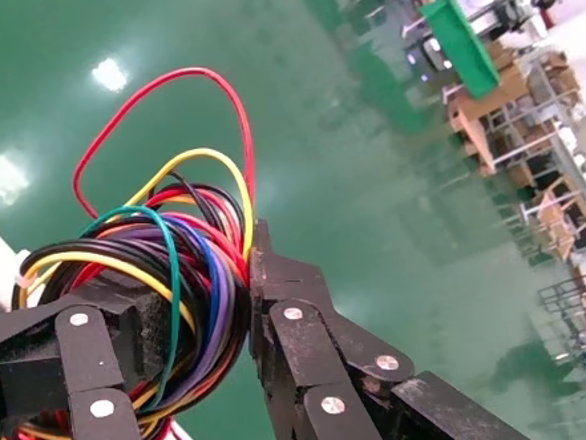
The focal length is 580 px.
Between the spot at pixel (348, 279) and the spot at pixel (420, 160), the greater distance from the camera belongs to the spot at pixel (420, 160).
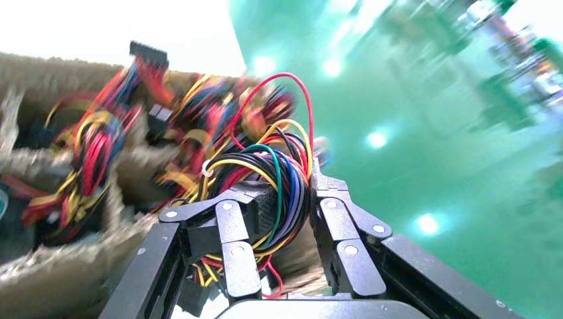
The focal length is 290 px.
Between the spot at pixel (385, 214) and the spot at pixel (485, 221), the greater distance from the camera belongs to the spot at pixel (485, 221).
